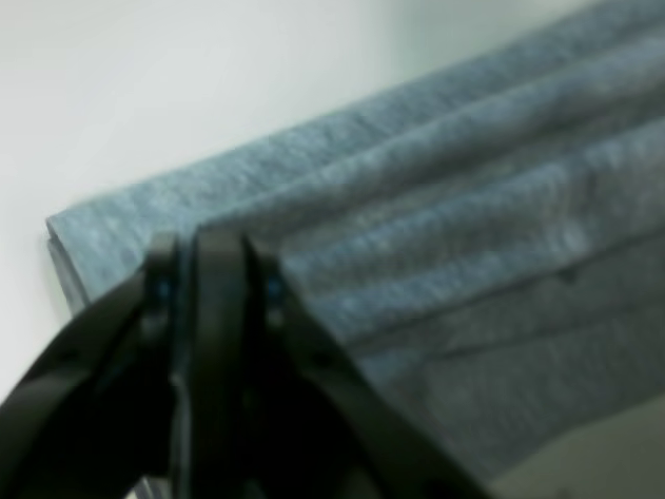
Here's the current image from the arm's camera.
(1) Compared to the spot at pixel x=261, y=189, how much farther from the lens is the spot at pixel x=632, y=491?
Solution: It's 5.8 cm deeper.
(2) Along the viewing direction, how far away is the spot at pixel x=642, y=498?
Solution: Roughly 24.3 cm.
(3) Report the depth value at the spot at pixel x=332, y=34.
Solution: I'd say 22.8 cm.
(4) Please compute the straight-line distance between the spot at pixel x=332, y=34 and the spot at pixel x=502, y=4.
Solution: Around 7.1 cm, point to point.
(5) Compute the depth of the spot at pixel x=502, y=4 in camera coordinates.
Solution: Estimated at 25.2 cm.
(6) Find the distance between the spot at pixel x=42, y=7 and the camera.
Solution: Its depth is about 19.0 cm.
